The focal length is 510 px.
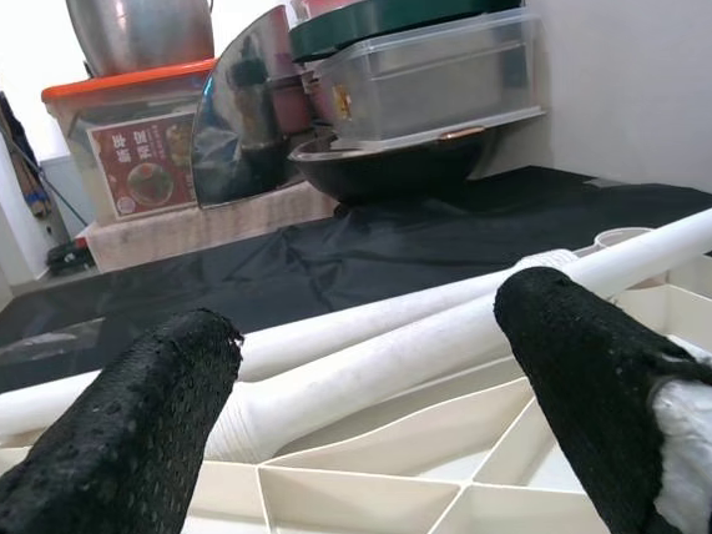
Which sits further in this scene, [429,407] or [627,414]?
[429,407]

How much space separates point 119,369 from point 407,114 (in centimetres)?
70.9

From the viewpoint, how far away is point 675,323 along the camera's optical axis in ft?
1.080

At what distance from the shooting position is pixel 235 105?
103.6 centimetres

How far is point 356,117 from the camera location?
0.792 meters

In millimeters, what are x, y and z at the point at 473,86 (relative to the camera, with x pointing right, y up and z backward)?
(171, 261, -741)

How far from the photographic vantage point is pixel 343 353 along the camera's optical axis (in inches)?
11.14

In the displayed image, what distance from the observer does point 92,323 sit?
0.527 metres

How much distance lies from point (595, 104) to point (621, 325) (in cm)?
70.0

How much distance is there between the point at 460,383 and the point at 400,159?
0.509m

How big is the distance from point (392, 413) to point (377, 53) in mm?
556

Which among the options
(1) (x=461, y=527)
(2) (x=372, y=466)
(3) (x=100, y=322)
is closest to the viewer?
(1) (x=461, y=527)

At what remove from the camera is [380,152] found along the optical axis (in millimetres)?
726

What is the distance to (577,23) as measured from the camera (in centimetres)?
66.7

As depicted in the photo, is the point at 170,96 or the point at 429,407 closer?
the point at 429,407

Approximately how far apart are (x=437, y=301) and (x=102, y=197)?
921 millimetres

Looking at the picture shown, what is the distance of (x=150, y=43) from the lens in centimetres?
101.5

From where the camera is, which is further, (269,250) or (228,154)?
(228,154)

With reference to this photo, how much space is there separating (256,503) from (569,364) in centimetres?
19.8

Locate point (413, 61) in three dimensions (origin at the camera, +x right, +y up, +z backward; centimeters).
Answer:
(7.9, 28.2, -70.3)

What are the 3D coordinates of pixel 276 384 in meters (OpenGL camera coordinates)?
(-0.043, -0.064, -0.268)

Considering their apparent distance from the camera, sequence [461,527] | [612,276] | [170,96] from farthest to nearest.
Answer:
[170,96] > [612,276] > [461,527]

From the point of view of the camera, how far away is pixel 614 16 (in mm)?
615
